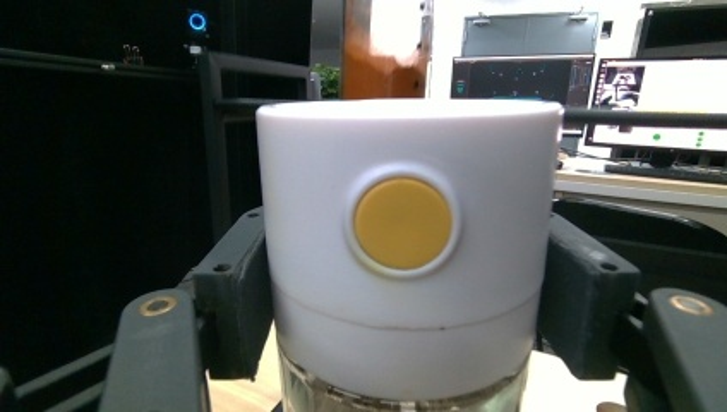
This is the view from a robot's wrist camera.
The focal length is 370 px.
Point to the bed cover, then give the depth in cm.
I'd need a view that shows the bed cover, and this one doesn't.

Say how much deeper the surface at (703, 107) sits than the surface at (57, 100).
~33.6 cm.

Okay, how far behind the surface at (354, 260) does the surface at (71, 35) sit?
~99.4 cm.

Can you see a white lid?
Yes.

